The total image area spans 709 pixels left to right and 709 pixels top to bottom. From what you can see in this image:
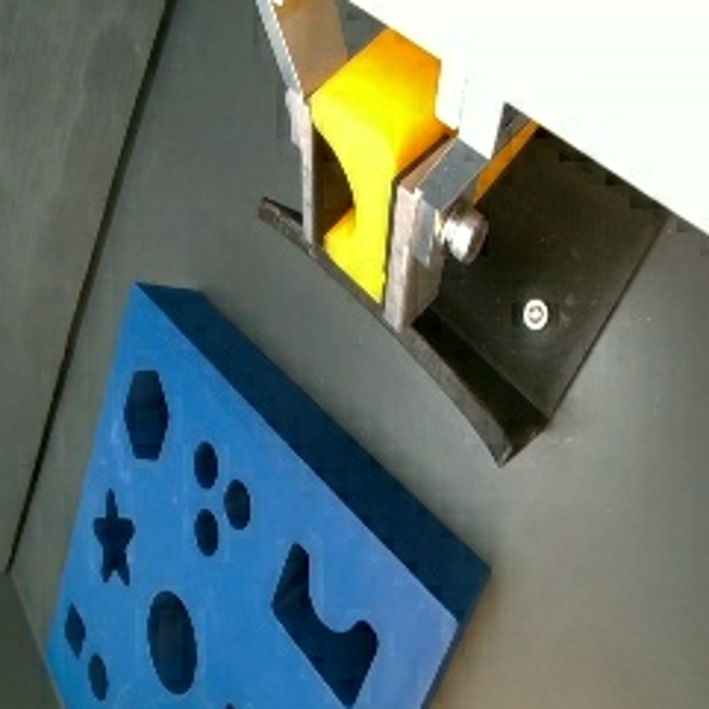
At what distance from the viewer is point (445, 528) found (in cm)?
22.3

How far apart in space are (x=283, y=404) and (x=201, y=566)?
78mm

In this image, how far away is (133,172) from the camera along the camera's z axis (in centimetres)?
35.3

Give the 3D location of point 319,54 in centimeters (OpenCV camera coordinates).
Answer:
(-1.0, -6.2, 12.5)

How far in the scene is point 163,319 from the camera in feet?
0.841

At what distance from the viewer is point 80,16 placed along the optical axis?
31.3 cm

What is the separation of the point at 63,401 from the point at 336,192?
372 millimetres

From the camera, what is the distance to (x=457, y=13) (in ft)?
0.256

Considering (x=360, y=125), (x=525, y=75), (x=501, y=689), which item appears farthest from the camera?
(x=501, y=689)

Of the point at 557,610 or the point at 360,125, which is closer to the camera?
the point at 360,125

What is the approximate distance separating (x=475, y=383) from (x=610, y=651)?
104 millimetres

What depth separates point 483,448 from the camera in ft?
0.704

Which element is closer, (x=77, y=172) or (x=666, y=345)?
(x=666, y=345)

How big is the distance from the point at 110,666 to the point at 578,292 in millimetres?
310

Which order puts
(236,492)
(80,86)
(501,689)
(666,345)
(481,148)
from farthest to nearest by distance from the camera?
(80,86)
(236,492)
(501,689)
(666,345)
(481,148)

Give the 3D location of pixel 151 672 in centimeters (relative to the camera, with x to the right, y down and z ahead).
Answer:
(-11.8, 13.9, 26.1)

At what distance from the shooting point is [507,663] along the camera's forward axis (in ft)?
0.684

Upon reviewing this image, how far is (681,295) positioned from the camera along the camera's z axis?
177mm

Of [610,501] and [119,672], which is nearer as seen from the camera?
[610,501]

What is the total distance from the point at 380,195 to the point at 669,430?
0.136 meters

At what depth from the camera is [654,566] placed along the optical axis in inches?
7.12

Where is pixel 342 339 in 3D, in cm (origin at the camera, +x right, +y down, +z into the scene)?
(-0.7, -0.6, 25.4)
